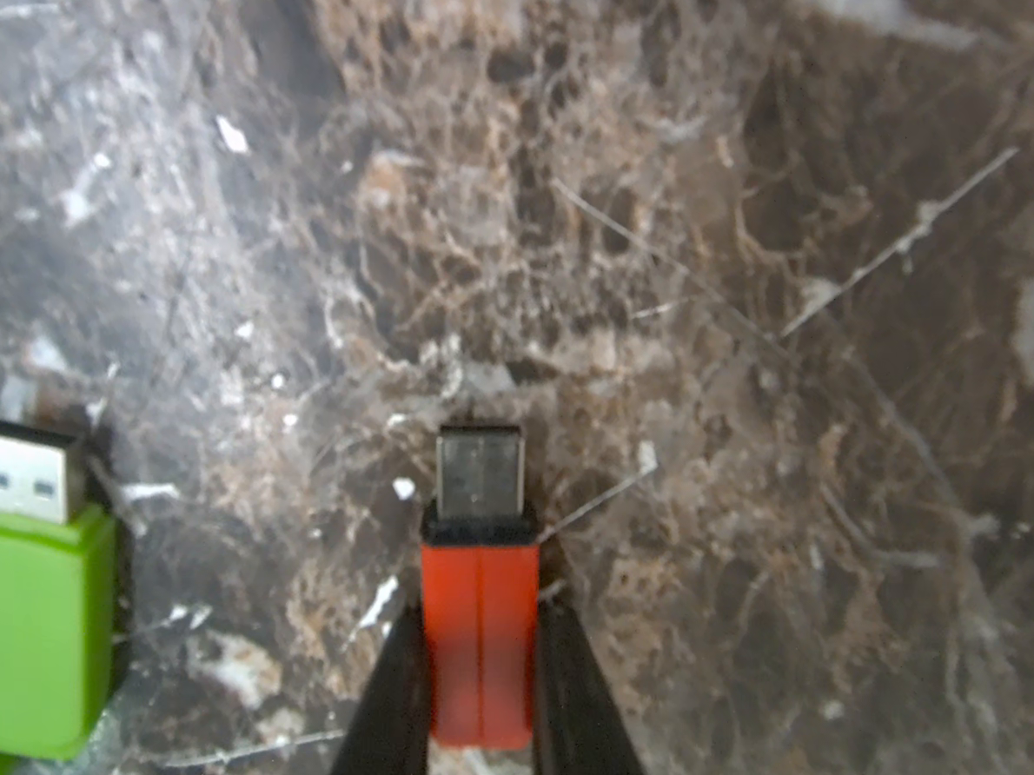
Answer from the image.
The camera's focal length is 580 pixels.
- the orange-red usb drive at pixel x=478, y=527 distance to camera (m): 0.083
- object width the orange-red usb drive at pixel x=478, y=527 (m): 0.017
